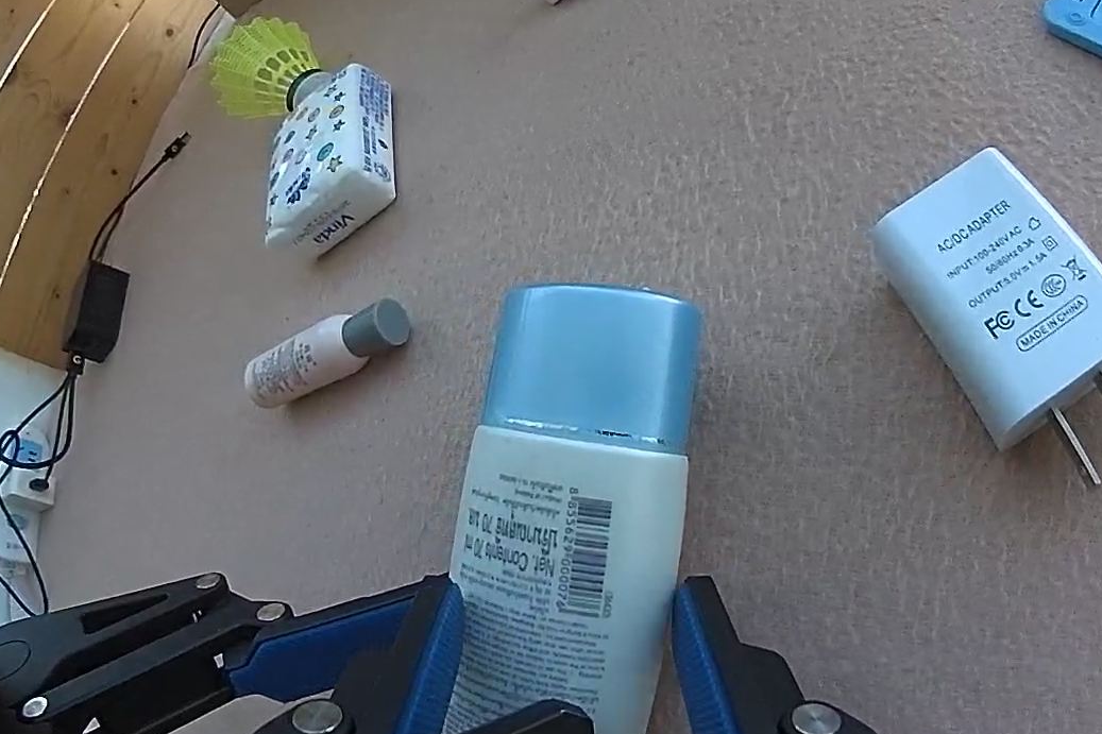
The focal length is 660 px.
| depth at the charger at (x=1024, y=313) (cm) | 8.9 |
| breadth of the blue lid at (x=588, y=361) (cm) | 3.8 |
| the blue lid at (x=588, y=361) to the charger at (x=1024, y=313) straight line (cm) | 7.8 |
